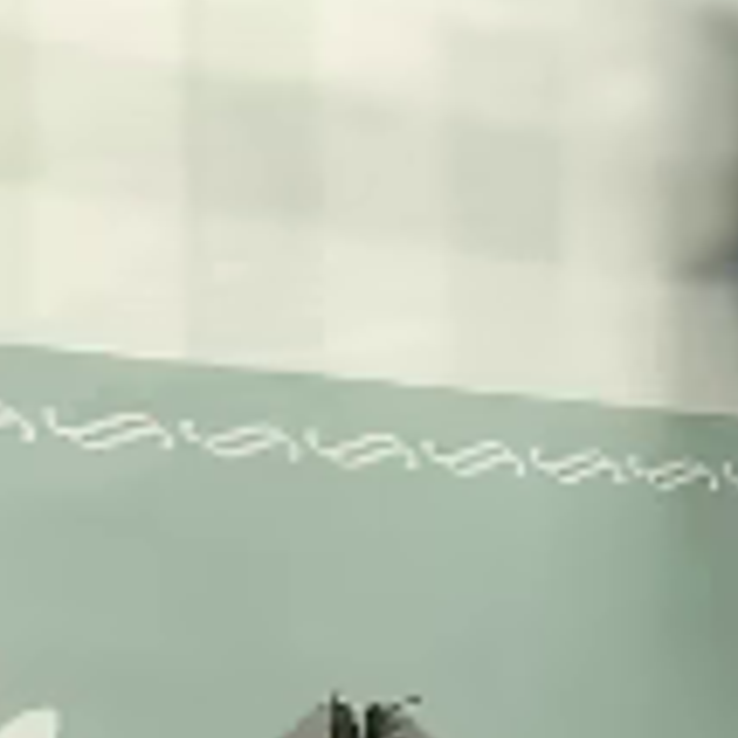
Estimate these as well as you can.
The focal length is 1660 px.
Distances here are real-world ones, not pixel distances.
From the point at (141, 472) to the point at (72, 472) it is 1.7 centimetres.
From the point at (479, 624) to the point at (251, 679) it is 6.9 centimetres.
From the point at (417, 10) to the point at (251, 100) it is 6.2 centimetres.
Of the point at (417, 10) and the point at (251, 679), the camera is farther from the point at (417, 10).
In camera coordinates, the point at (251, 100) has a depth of 43.7 centimetres.
